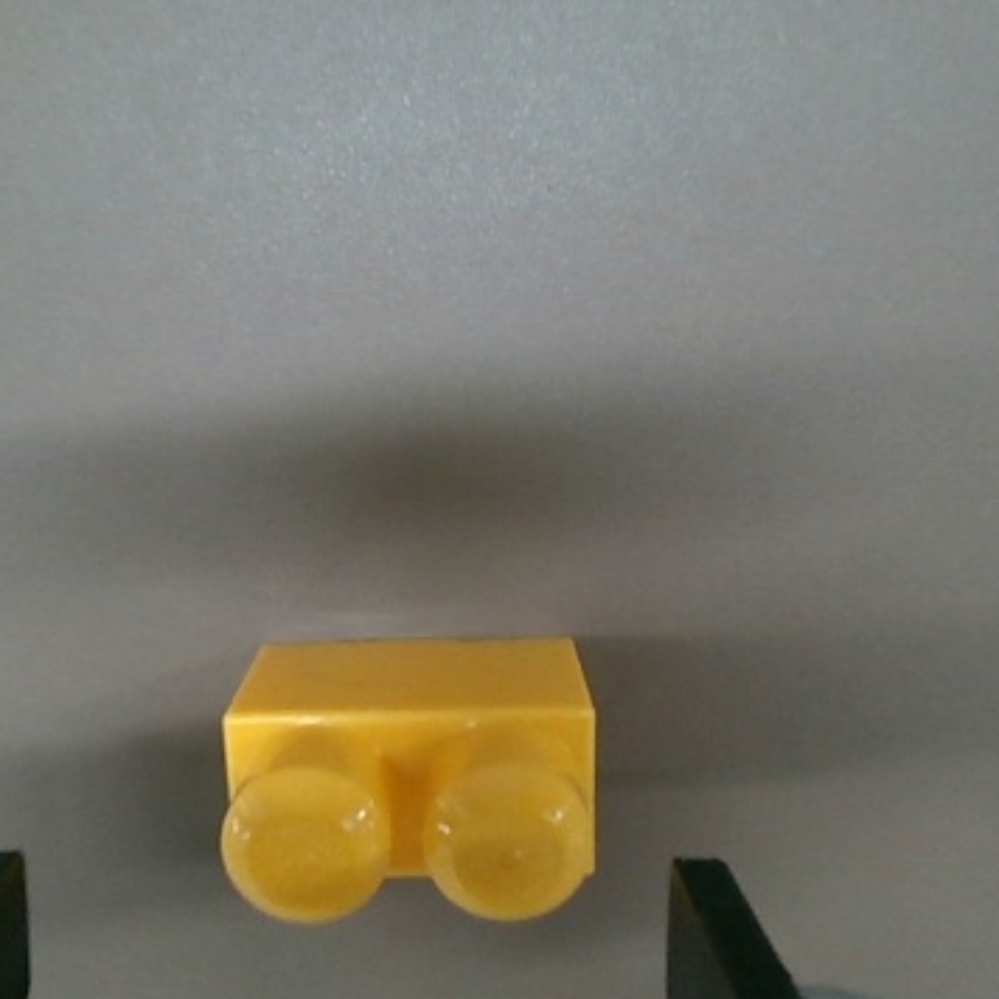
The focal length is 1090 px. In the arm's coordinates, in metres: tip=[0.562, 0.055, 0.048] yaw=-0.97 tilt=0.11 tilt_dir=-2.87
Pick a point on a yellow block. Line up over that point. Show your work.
Yellow block: pixel (385, 759)
Going straight down, the gripper lands at: (358, 850)
Error right in the image ≈ 0.003 m
Error up in the image ≈ 0.009 m
Image right, in the arm's axes = (cos(yaw), sin(yaw)) = (cos(-0.97), sin(-0.97)) = (0.565, -0.825)
Image up, in the arm's axes = (-sin(yaw), cos(yaw)) = (0.825, 0.565)
Move = error right * image right + error up * image up = 0.003 * (0.565, -0.825) + 0.009 * (0.825, 0.565) = (0.009, 0.003) m
Goal = tip + move = (0.562, 0.055) + (0.009, 0.003) = (0.571, 0.058) m
Length of the move = sqrt(0.009^2 + 0.003^2) = 0.009 m
Lined up to begin with (within 0.02 m)? 0.009 < 0.02, so yes
